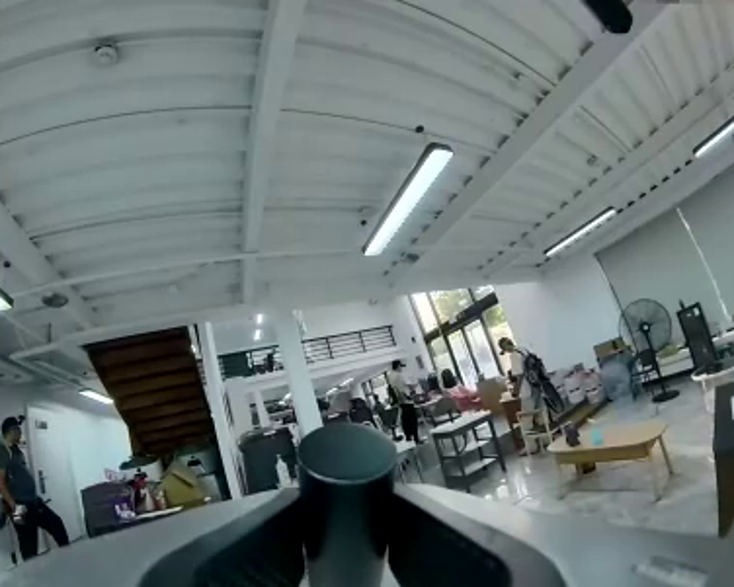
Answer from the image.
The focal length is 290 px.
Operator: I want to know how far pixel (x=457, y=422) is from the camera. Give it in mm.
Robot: Roughly 3419 millimetres
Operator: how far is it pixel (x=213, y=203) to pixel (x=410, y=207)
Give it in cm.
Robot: Roughly 142.6 centimetres
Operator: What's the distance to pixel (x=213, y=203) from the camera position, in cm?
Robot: Roughly 192.7 centimetres
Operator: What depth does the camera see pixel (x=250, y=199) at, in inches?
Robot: Roughly 72.3 inches
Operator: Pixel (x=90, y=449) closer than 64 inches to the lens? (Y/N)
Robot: N
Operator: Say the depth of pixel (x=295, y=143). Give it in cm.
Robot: Roughly 175.9 centimetres
